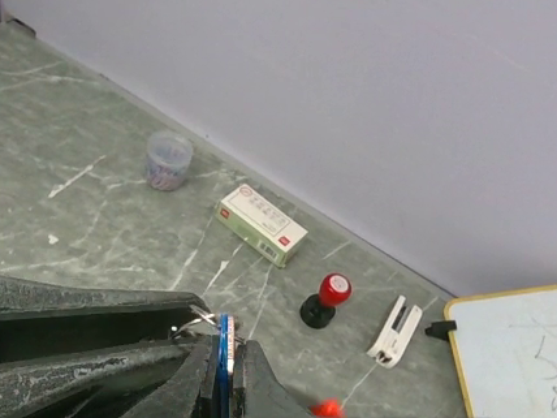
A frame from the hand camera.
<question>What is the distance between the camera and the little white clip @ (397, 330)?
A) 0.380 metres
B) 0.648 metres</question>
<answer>B</answer>
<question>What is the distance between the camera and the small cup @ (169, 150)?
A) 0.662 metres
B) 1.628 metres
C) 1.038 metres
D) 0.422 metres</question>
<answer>A</answer>
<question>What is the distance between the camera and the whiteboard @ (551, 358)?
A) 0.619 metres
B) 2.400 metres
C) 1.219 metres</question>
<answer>A</answer>
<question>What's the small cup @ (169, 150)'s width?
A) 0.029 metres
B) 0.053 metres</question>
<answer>B</answer>
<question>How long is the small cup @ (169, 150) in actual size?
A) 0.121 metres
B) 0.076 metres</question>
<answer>B</answer>
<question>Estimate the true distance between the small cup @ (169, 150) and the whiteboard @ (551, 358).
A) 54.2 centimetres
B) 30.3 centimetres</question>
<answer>A</answer>
